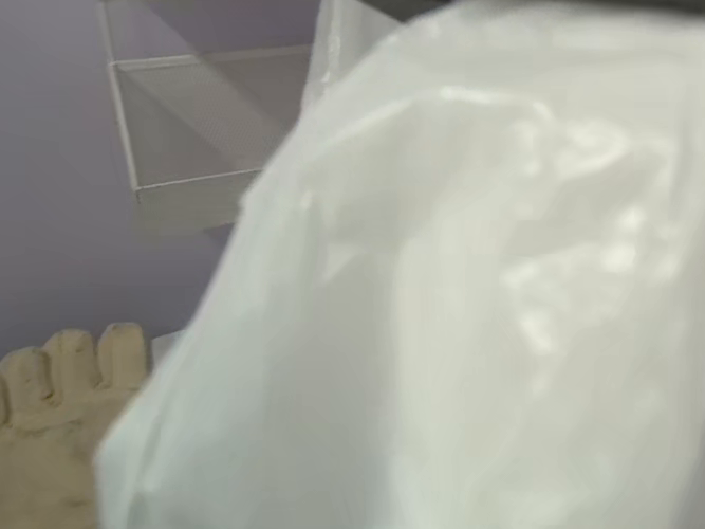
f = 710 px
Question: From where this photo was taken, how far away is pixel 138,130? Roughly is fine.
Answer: Maybe 63 centimetres.

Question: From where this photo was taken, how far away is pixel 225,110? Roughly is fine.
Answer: Maybe 66 centimetres.

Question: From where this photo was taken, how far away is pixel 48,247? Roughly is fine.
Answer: Maybe 71 centimetres.

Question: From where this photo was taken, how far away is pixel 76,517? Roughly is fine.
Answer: Maybe 56 centimetres.

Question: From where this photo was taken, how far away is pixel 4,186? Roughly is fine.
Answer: Maybe 67 centimetres.

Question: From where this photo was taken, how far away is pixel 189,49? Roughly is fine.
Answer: Maybe 65 centimetres.

